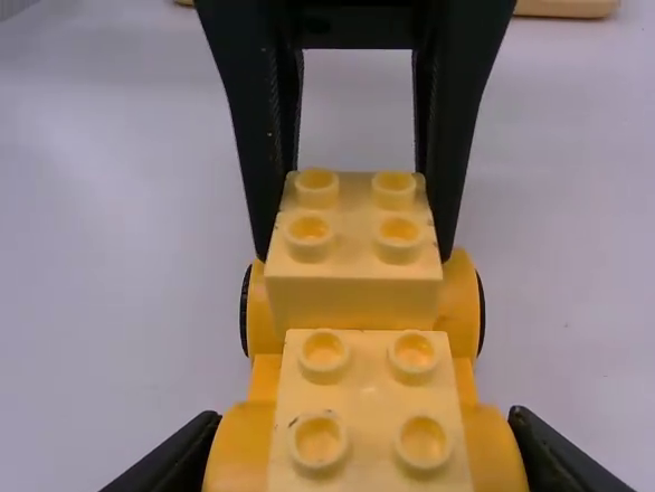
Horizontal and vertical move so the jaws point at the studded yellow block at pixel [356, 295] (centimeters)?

left by 0.1; up by 3.2

